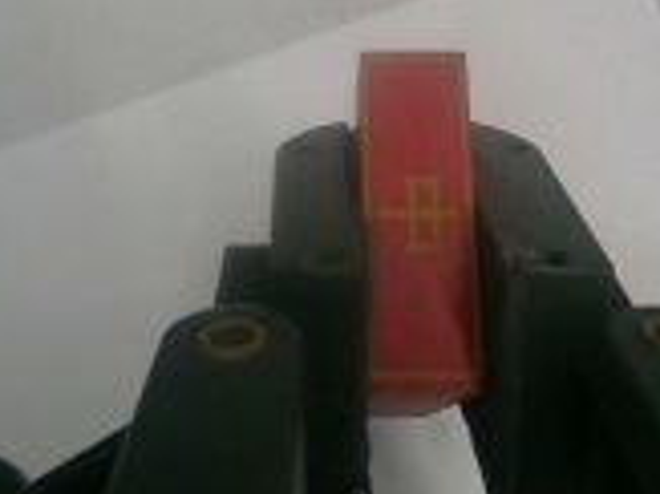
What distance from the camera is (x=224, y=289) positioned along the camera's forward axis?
0.277 ft

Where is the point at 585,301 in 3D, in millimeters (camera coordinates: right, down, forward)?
(22, 5, 77)

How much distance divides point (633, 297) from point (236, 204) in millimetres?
65

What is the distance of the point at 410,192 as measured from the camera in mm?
89

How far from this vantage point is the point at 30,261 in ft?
0.476

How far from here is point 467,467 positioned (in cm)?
13.4

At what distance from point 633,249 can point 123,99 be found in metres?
0.089

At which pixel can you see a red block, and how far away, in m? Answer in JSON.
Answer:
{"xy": [419, 220], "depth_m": 0.088}

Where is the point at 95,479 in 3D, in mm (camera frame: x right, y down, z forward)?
(-18, 18, 69)

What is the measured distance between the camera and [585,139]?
0.147m

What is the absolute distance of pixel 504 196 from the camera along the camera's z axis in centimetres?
8.8

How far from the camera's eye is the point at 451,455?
0.442 feet

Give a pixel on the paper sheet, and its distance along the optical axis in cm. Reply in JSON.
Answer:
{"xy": [74, 253], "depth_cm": 14.5}

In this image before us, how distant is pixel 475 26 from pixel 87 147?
2.81 inches

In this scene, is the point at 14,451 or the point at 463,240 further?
the point at 14,451

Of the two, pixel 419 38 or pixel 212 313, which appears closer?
pixel 212 313

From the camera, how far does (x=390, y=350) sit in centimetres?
8.4

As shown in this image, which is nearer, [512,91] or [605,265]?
[605,265]
